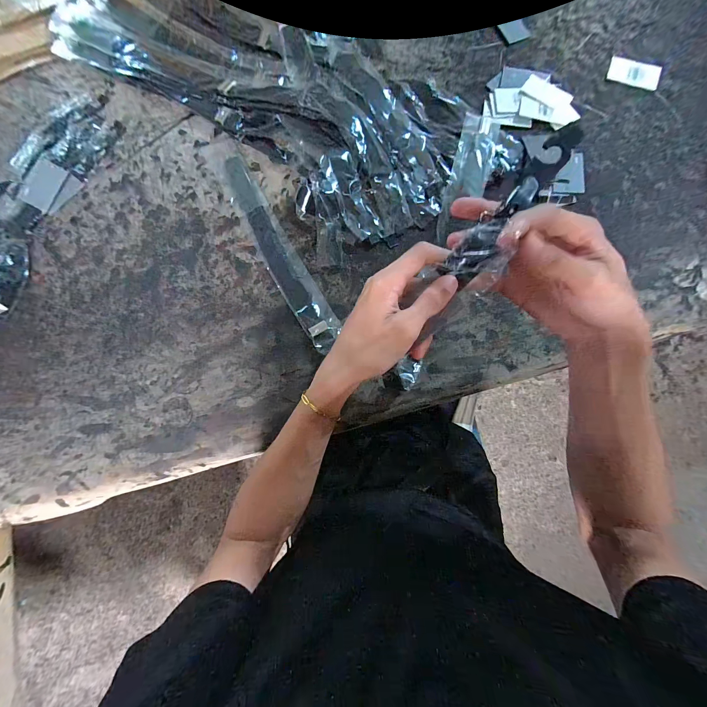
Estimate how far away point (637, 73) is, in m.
0.451
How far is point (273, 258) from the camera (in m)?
0.453
